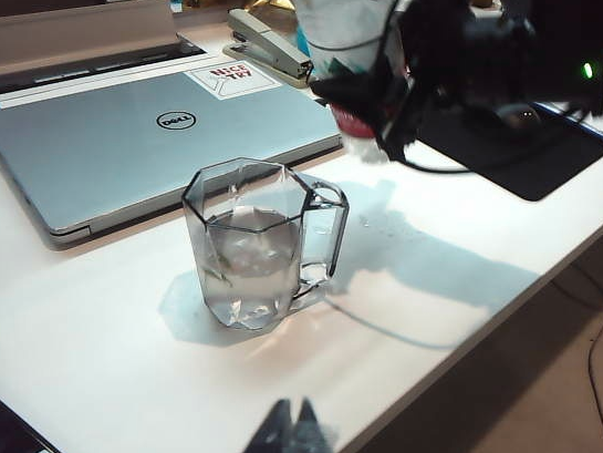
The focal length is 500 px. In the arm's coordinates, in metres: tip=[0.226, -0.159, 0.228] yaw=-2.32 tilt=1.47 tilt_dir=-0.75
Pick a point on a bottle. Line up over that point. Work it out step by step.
Bottle: pixel (339, 8)
Spot straight below the gripper: below the image
Gap right in the image ~ 0.003 m
Gap up in the image ~ 0.285 m
Image right, in the arm's axes = (cos(yaw), sin(yaw)) = (cos(-2.32), sin(-2.32)) = (-0.681, -0.732)
Image up, in the arm's axes = (-sin(yaw), cos(yaw)) = (0.732, -0.681)
Move = gap right * image right + gap up * image up = 0.003 * (-0.681, -0.732) + 0.285 * (0.732, -0.681) = (0.207, -0.196) m
New position = tip + move = (0.226, -0.159) + (0.207, -0.196) = (0.433, -0.355) m
Distance to move = sqrt(0.207**2 + (-0.196)**2) = 0.285 m
Lined up to begin with (within 0.02 m)? 0.285 >= 0.02, so no
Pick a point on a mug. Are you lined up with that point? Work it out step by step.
Mug: pixel (258, 242)
Spot straight below the gripper: below the image
Gap right in the image ~ -0.038 m
Gap up in the image ~ 0.182 m
Image right, in the arm's axes = (cos(yaw), sin(yaw)) = (cos(-2.32), sin(-2.32)) = (-0.681, -0.732)
Image up, in the arm's axes = (-sin(yaw), cos(yaw)) = (0.732, -0.681)
Move = gap right * image right + gap up * image up = -0.038 * (-0.681, -0.732) + 0.182 * (0.732, -0.681) = (0.159, -0.096) m
New position = tip + move = (0.226, -0.159) + (0.159, -0.096) = (0.385, -0.255) m
Distance to move = sqrt(0.159**2 + (-0.096)**2) = 0.186 m
Lined up (within 0.02 m)? 0.186 >= 0.02, so no
